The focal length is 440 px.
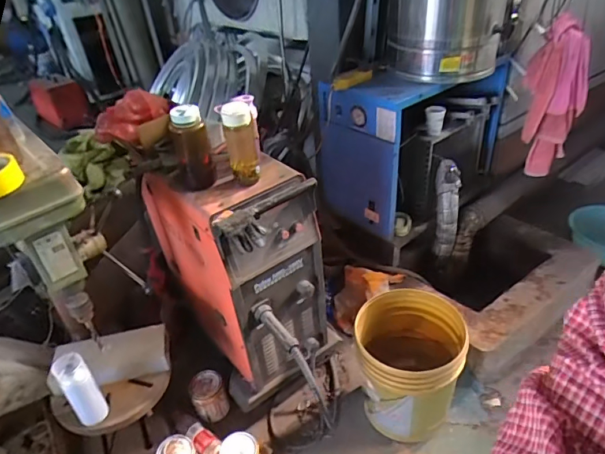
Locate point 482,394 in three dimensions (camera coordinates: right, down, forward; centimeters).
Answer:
(57.3, 53.2, 141.8)

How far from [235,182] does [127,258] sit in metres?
0.535

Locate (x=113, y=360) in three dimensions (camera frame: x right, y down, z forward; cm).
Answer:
(-48.6, 34.2, 114.1)

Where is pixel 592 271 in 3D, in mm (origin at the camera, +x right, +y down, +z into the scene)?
(1041, 160, 1599)

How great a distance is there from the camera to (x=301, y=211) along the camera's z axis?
1138mm

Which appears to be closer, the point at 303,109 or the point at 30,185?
the point at 30,185

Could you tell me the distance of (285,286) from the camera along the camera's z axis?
1.211 meters

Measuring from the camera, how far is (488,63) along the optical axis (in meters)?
1.582

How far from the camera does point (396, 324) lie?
136.1 centimetres

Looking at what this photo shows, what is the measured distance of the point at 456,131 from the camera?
1.651m

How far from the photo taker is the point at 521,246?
5.883ft

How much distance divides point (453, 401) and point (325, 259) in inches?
27.04

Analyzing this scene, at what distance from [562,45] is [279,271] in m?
1.414

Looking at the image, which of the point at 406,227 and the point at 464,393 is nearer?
the point at 464,393

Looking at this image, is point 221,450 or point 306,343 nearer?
point 221,450

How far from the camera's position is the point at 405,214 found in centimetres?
171.1

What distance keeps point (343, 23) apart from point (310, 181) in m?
0.764

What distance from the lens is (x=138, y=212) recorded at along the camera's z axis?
56.12 inches

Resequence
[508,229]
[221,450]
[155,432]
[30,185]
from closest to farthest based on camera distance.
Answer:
[30,185] < [221,450] < [155,432] < [508,229]

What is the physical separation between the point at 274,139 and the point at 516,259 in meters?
1.096

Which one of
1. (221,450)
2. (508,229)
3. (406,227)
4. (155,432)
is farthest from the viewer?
(508,229)

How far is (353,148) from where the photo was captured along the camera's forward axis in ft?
5.170

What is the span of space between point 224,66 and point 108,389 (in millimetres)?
1357
